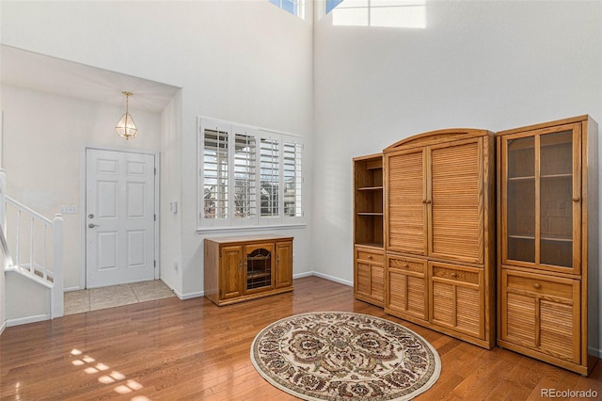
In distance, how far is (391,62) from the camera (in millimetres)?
4125

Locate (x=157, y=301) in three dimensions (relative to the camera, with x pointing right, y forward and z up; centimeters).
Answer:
(-189, 393, -133)

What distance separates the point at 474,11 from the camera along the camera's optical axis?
3.25 m

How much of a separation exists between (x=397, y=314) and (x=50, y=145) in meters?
5.11

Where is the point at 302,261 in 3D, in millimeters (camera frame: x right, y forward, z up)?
(25, 5285, -1074)

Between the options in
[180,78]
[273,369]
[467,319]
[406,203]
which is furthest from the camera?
[180,78]

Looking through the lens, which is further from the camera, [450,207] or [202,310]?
[202,310]

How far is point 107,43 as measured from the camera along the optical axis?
3.51 metres

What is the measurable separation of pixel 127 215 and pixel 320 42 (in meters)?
4.41

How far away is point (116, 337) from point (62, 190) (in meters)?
2.62

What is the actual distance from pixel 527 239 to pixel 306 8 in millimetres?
5148

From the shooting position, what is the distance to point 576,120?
7.28 ft

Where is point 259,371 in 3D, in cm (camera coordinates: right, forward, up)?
(-32, 229, -131)

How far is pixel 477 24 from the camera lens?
3.23 metres

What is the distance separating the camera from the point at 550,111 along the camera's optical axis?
8.99 feet

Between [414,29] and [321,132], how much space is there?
2.08m

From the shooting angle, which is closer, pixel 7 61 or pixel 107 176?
pixel 7 61

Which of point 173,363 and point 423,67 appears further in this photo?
point 423,67

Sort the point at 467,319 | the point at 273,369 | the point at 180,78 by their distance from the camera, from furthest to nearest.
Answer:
the point at 180,78 > the point at 467,319 > the point at 273,369

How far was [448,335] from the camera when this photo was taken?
9.50 feet

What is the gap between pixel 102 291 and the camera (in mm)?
4332

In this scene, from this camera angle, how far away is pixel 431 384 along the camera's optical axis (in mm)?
2115

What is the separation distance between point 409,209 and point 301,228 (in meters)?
2.34
